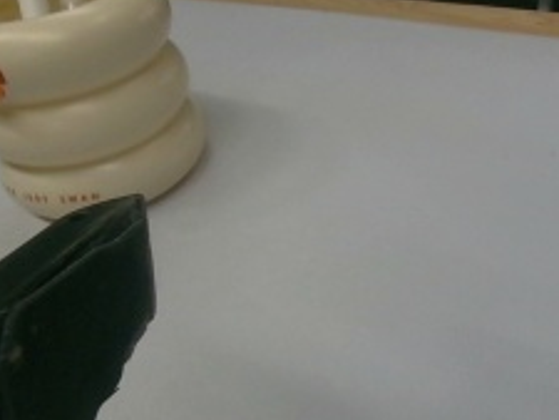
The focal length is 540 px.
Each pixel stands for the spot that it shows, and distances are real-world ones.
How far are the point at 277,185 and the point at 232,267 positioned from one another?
2.25 inches

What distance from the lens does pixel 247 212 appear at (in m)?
0.27

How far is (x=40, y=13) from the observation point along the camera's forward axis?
10.34 inches

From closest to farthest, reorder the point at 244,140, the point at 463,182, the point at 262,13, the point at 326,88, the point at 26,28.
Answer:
the point at 26,28, the point at 463,182, the point at 244,140, the point at 326,88, the point at 262,13

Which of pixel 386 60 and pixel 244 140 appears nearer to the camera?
pixel 244 140

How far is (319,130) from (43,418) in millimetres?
261

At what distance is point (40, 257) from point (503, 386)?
15.5 cm

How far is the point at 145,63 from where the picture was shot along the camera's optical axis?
248 millimetres

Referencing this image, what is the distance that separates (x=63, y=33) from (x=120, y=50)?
2.2cm

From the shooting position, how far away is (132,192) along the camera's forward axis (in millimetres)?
265

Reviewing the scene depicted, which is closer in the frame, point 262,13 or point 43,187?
point 43,187

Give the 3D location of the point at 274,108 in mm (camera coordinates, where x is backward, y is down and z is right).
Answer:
(-339, -64, -2)

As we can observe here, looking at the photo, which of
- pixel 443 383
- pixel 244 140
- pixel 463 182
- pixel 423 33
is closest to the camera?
pixel 443 383

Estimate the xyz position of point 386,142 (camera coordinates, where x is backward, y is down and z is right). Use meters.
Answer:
(-0.291, -0.037, 0.059)

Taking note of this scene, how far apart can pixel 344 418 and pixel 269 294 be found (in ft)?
0.20

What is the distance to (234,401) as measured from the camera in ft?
0.62

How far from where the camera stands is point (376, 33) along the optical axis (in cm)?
40.6

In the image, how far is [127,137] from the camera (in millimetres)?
252

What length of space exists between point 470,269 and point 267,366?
0.09 meters

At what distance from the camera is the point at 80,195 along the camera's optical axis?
0.26 metres

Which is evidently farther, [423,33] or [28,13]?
[423,33]

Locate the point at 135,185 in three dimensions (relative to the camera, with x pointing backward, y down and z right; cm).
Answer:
(-26.5, -1.2, -6.6)

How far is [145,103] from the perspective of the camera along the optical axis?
0.824 feet
